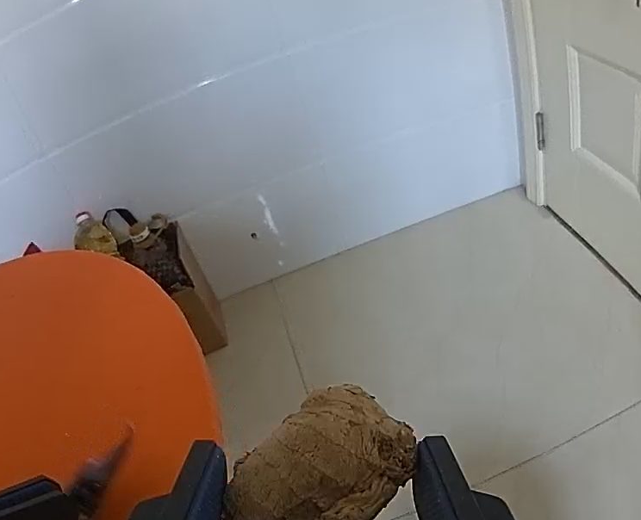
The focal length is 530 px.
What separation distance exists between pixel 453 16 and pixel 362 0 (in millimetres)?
238

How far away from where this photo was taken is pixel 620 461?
823 mm

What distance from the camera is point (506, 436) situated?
937 millimetres

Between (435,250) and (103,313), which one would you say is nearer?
(103,313)

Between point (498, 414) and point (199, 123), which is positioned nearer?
point (498, 414)

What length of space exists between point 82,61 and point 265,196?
1.856 ft

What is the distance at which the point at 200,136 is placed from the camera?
120.3cm

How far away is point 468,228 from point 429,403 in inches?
22.42

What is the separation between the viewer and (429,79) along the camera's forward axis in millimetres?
1266

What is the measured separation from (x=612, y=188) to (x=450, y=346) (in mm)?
526

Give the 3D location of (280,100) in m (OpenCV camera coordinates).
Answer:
(-0.092, -0.375, 1.204)

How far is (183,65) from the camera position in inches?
43.16

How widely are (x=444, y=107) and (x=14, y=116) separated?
104.9cm

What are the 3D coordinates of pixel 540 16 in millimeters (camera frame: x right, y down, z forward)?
(501, -571, 1059)

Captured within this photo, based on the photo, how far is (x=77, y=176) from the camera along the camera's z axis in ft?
3.808

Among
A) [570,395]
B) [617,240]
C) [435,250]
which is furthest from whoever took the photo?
[435,250]

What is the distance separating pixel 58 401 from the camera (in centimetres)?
30.5

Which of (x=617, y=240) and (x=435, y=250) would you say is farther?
(x=435, y=250)

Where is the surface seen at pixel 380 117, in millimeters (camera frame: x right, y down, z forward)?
(149, -359, 1295)

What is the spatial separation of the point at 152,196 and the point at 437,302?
732 mm

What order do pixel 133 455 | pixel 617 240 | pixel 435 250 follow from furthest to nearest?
1. pixel 435 250
2. pixel 617 240
3. pixel 133 455

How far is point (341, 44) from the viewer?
1.164m

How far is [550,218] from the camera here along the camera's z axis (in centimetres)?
137.2
